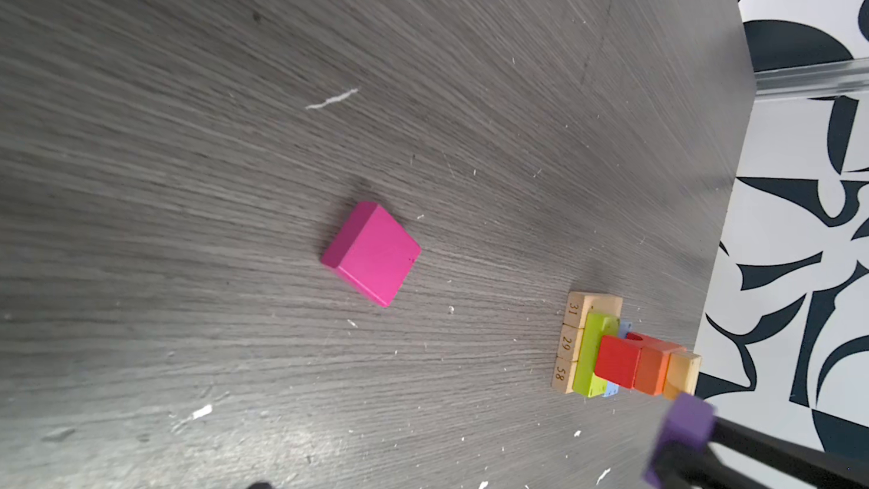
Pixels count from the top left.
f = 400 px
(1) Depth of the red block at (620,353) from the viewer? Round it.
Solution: 0.29 meters
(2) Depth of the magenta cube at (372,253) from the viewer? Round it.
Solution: 0.16 meters
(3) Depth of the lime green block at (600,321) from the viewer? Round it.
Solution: 0.30 meters
